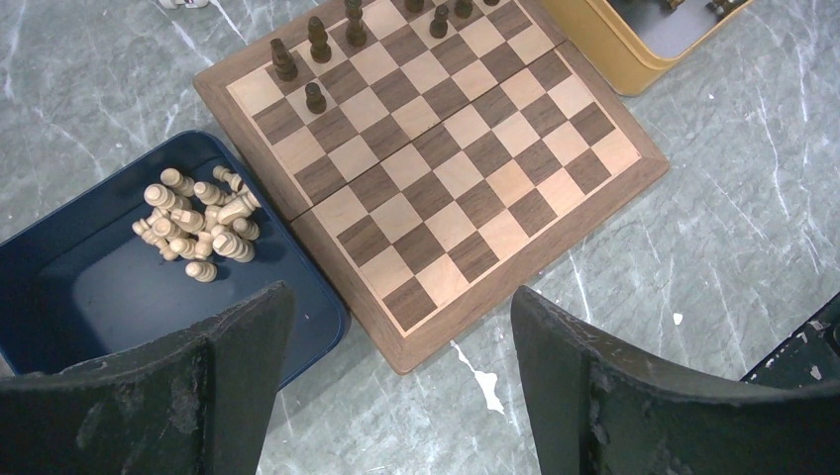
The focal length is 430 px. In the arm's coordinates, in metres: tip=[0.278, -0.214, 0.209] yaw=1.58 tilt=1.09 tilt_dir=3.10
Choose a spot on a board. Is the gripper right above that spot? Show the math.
Board: at (473, 152)
Where the gripper would land: (388, 310)
Gap right in the picture ≈ 0.066 m
Gap up in the picture ≈ 0.127 m
Picture right, in the arm's axes = (cos(yaw), sin(yaw)) = (cos(1.58), sin(1.58)) = (-0.009, 1.000)
Picture up, in the arm's axes = (-sin(yaw), cos(yaw)) = (-1.000, -0.009)
Move = gap right × picture right + gap up × picture up = 0.066 × (-0.009, 1.000) + 0.127 × (-1.000, -0.009) = (-0.128, 0.065) m
Target = tip + move = (0.278, -0.214) + (-0.128, 0.065) = (0.150, -0.149) m
Distance to move = √((-0.128)² + 0.065²) = 0.144 m
Lined up (within 0.02 m)? 0.144 ≥ 0.02, so no
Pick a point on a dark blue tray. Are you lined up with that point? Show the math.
Dark blue tray: at (94, 296)
Where the gripper would land: (388, 310)
Gap right in the picture ≈ -0.226 m
Gap up in the picture ≈ 0.008 m
Picture right, in the arm's axes = (cos(yaw), sin(yaw)) = (cos(1.58), sin(1.58)) = (-0.009, 1.000)
Picture up, in the arm's axes = (-sin(yaw), cos(yaw)) = (-1.000, -0.009)
Move = gap right × picture right + gap up × picture up = -0.226 × (-0.009, 1.000) + 0.008 × (-1.000, -0.009) = (-0.006, -0.226) m
Target = tip + move = (0.278, -0.214) + (-0.006, -0.226) = (0.272, -0.440) m
Distance to move = √((-0.006)² + (-0.226)²) = 0.226 m
Lined up (within 0.02 m)? 0.226 ≥ 0.02, so no
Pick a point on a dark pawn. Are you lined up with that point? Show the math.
Dark pawn: at (319, 49)
Where the gripper would land: (388, 310)
Gap right in the picture ≈ -0.060 m
Gap up in the picture ≈ 0.203 m
Picture right, in the arm's axes = (cos(yaw), sin(yaw)) = (cos(1.58), sin(1.58)) = (-0.009, 1.000)
Picture up, in the arm's axes = (-sin(yaw), cos(yaw)) = (-1.000, -0.009)
Move = gap right × picture right + gap up × picture up = -0.060 × (-0.009, 1.000) + 0.203 × (-1.000, -0.009) = (-0.202, -0.062) m
Target = tip + move = (0.278, -0.214) + (-0.202, -0.062) = (0.076, -0.276) m
Distance to move = √((-0.202)² + (-0.062)²) = 0.211 m
Lined up (within 0.02 m)? 0.211 ≥ 0.02, so no
